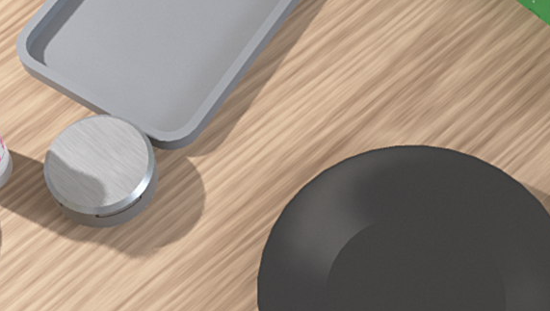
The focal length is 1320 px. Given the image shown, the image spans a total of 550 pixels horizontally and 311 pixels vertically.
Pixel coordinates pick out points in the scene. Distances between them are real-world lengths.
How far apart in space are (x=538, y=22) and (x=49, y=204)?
16.83 inches

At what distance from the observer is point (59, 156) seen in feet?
3.339

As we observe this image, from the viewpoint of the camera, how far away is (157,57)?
109.1 cm

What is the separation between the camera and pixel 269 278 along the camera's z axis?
0.981 m

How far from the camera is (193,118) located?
1049mm

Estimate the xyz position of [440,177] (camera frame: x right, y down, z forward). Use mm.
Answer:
(128, 17, 1019)

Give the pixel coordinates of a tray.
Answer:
[166, 16]

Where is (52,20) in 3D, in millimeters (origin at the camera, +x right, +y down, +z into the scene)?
(-186, -113, 1110)

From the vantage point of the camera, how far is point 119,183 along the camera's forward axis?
39.60 inches

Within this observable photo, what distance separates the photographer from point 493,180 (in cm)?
101.0

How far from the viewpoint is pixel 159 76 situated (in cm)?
108.3

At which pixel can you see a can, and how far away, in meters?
[101,170], 1.011 meters

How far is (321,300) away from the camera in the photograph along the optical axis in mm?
990
